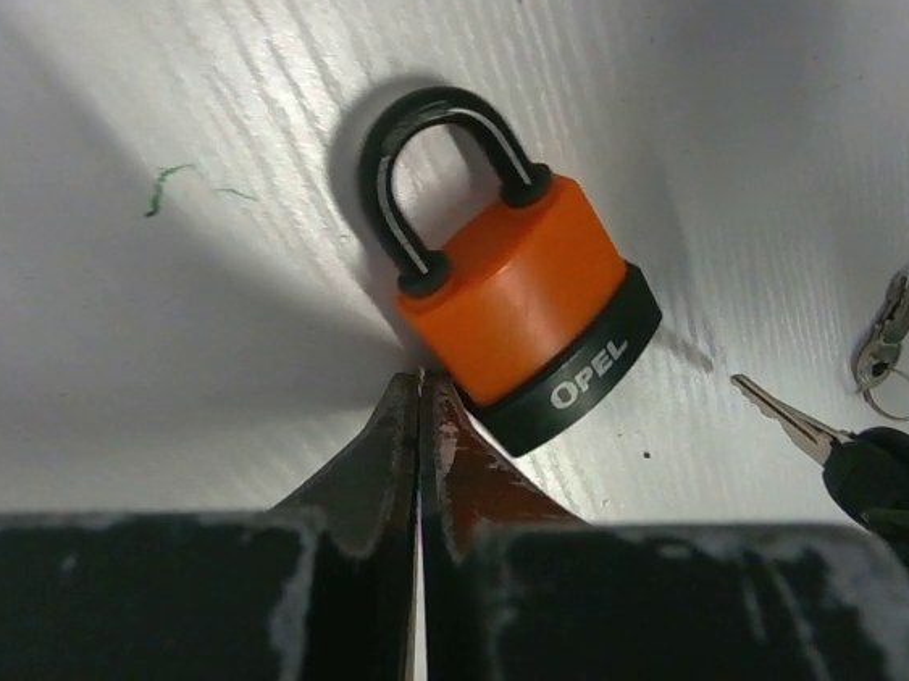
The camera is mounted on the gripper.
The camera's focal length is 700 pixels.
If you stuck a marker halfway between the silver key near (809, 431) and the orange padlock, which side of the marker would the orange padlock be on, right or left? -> left
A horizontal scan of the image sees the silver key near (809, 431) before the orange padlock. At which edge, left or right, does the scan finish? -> left
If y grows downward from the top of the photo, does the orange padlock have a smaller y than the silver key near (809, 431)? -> yes
